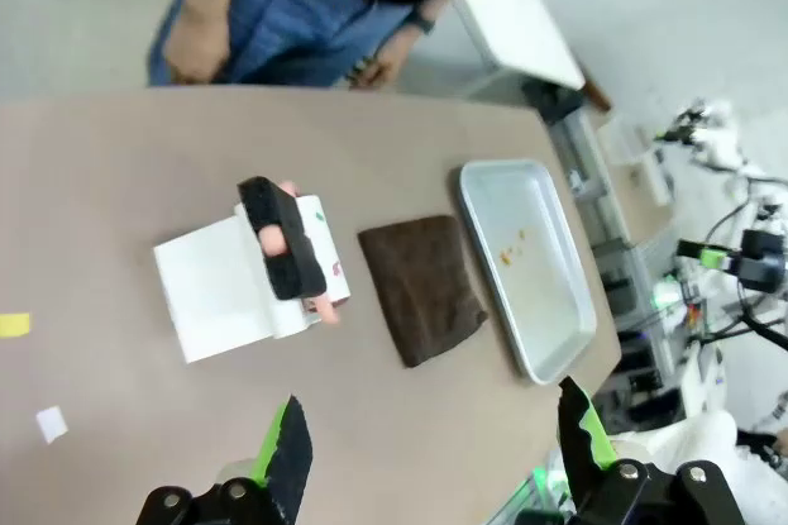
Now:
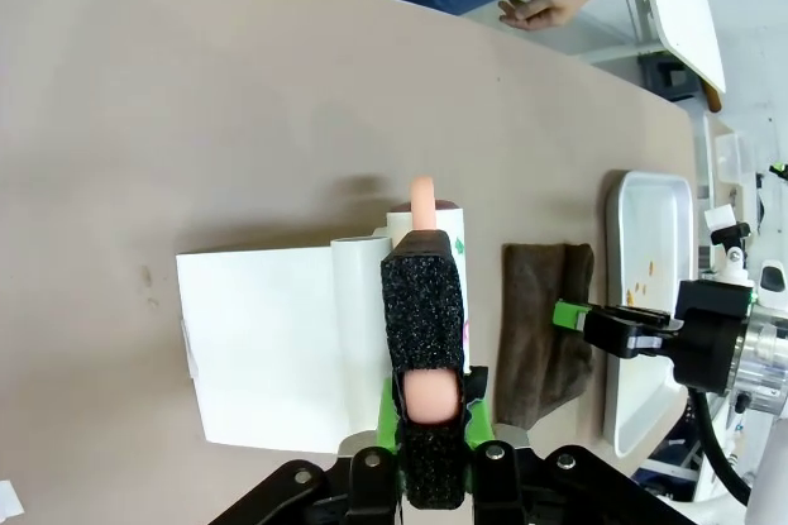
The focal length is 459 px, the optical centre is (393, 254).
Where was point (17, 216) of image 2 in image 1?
[59, 235]
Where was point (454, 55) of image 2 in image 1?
[302, 112]
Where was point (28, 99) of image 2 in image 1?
[57, 171]
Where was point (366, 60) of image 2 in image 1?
[244, 126]
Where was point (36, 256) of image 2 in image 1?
[72, 255]
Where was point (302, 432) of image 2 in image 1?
[241, 329]
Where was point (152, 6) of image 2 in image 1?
[116, 115]
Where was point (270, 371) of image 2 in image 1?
[216, 296]
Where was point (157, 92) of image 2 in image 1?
[129, 162]
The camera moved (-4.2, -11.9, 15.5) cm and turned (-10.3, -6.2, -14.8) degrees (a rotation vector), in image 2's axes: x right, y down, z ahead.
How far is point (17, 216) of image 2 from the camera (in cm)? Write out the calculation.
Same point in image 1: (59, 235)
Lens distortion: too large to triangulate
Depth ≈ 16.3 cm
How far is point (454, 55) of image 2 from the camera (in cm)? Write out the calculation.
Same point in image 1: (302, 112)
Lens distortion: too large to triangulate
Depth ≈ 32.9 cm
